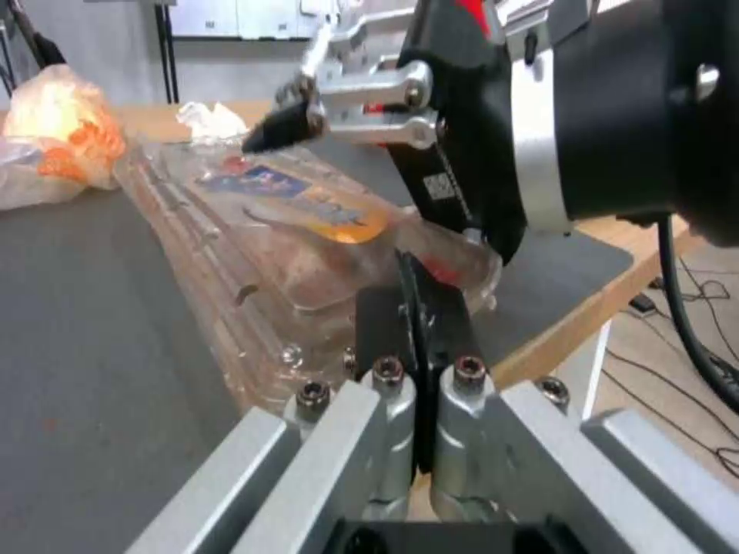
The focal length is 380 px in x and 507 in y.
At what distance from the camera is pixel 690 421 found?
109.4 cm

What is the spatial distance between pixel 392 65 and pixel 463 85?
2.7 cm

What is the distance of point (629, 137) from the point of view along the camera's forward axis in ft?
0.34

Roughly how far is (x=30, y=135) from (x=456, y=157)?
28.4 cm

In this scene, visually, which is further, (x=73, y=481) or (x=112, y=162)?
(x=112, y=162)

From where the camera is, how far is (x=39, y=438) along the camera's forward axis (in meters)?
0.12

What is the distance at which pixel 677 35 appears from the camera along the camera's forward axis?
3.72 inches

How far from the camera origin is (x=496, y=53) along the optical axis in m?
0.12

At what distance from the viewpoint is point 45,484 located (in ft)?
0.34

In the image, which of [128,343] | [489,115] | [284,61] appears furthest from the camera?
[284,61]

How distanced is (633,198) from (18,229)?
311 mm

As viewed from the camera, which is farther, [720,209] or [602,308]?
[602,308]

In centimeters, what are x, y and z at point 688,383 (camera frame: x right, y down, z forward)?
(105.3, 26.7, 121.6)

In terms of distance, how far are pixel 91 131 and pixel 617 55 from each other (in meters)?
0.32

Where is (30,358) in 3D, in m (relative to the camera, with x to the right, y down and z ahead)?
(-0.130, 0.024, 0.143)

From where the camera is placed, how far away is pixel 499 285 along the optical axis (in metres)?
0.20

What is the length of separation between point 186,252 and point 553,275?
0.653 ft

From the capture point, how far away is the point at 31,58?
1.79 m

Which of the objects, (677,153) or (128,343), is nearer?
(677,153)

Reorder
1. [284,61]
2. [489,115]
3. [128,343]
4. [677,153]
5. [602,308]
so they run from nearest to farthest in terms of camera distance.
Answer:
[677,153] < [489,115] < [128,343] < [602,308] < [284,61]

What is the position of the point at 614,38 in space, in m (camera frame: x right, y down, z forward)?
(0.069, -0.050, 0.104)

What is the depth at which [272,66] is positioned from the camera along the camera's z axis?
281.0cm

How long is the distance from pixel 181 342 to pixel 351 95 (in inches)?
4.05
